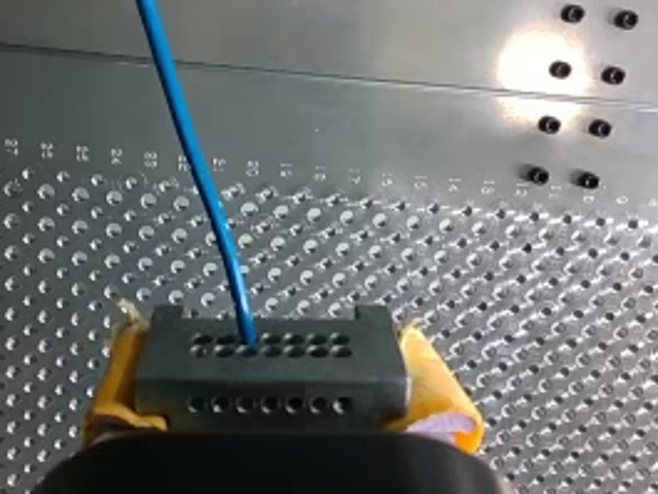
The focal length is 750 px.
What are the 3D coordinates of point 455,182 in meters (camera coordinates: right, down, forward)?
(0.074, -0.038, 0.451)

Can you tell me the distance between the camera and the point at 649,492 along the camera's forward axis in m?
0.531

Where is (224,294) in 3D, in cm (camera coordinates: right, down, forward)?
(-6.5, 2.9, 45.9)

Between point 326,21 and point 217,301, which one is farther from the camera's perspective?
point 217,301

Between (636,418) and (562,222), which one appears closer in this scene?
(562,222)

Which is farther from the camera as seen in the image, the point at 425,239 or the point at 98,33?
the point at 425,239

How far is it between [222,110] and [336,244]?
0.106 metres

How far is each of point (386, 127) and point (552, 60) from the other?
9.8cm

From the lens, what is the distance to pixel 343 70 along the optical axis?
0.425m

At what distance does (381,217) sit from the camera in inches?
17.99

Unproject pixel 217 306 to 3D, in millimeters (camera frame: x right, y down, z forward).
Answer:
(-69, 37, 461)

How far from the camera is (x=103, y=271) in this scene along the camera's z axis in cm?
44.7

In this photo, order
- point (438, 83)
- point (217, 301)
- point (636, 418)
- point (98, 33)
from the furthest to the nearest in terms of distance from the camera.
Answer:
point (636, 418) → point (217, 301) → point (438, 83) → point (98, 33)

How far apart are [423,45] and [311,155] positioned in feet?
0.283

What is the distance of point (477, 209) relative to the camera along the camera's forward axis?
458 mm

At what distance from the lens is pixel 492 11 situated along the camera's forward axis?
0.423 metres

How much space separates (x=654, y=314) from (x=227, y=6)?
32.1cm

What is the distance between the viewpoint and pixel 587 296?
48.1 centimetres

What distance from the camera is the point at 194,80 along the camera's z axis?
1.371 feet

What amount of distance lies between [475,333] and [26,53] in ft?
1.044

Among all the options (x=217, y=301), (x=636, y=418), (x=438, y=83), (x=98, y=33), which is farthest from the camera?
(x=636, y=418)

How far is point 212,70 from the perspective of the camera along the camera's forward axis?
1.371 feet

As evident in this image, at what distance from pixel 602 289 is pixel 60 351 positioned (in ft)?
1.115
